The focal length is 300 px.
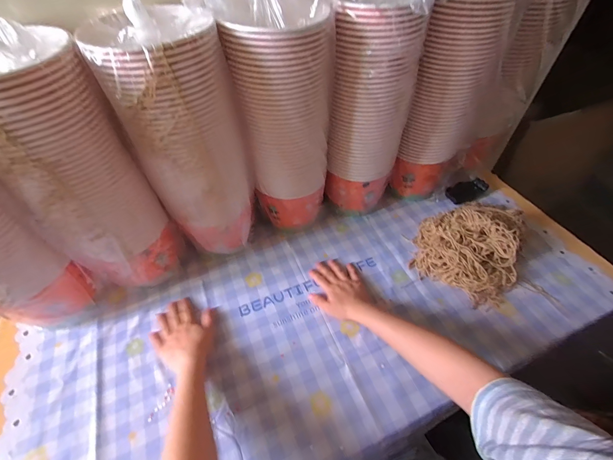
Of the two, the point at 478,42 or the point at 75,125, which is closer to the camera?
the point at 75,125

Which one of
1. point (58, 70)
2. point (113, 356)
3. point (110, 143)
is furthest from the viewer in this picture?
point (113, 356)

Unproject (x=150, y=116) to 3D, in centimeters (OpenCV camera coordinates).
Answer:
(-20.4, -14.9, 38.8)

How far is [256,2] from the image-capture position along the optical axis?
0.399m

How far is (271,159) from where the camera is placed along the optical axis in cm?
53.8

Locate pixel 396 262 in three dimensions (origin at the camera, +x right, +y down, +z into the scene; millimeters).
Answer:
(200, 72, 661)

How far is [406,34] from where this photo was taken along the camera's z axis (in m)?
0.417

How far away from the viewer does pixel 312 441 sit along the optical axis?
455 mm

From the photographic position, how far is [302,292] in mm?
618

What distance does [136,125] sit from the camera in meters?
0.397

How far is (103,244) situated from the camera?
18.73 inches

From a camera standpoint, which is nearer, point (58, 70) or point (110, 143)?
point (58, 70)

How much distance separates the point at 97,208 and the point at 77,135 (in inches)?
4.28

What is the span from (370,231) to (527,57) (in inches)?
18.00

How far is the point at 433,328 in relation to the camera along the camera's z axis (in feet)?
1.836

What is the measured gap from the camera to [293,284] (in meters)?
0.632

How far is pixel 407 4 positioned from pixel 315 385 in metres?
0.588

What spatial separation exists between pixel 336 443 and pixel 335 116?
536 mm

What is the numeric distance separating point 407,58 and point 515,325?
525 mm

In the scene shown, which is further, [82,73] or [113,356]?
[113,356]

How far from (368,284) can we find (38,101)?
581 mm

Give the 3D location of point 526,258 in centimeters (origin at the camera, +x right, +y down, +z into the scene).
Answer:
(48.9, 6.2, 65.9)

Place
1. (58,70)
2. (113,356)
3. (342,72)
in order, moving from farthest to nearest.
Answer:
(113,356), (342,72), (58,70)
